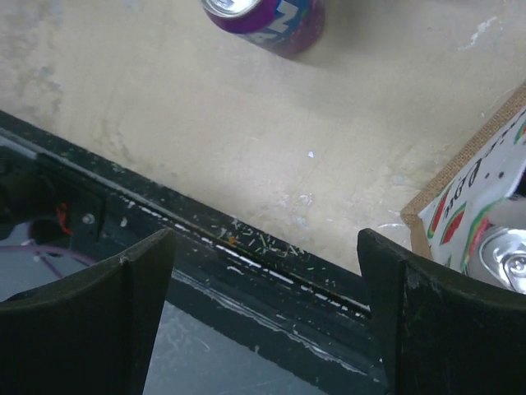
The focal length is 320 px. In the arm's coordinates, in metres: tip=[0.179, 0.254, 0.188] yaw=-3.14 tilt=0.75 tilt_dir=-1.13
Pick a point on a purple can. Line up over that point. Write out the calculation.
Purple can: at (285, 28)
Spot straight below the gripper: (335, 179)
Error right in the picture: about -0.024 m
Error up in the picture: about 0.116 m
Picture right, in the arm's axes = (cos(yaw), sin(yaw)) = (cos(-3.14), sin(-3.14)) = (-1.000, -0.002)
Picture up, in the arm's axes = (-sin(yaw), cos(yaw)) = (0.002, -1.000)
Move = error right * picture right + error up * picture up = -0.024 * (-1.000, -0.002) + 0.116 * (0.002, -1.000) = (0.024, -0.116) m
New position = tip + move = (0.179, 0.254) + (0.024, -0.116) = (0.203, 0.138) m
Distance to move = sqrt(0.024^2 + (-0.116)^2) = 0.118 m
Lined up to begin with (within 0.02 m)? 0.118 >= 0.02, so no
